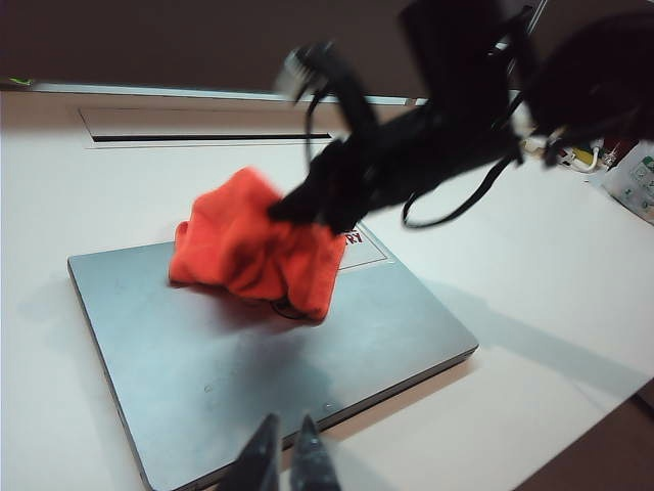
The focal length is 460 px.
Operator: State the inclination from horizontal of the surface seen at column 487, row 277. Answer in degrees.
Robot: 0 deg
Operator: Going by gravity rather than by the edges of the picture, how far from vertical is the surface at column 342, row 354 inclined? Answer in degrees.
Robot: 90 deg
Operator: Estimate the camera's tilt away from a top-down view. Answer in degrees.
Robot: 54 deg
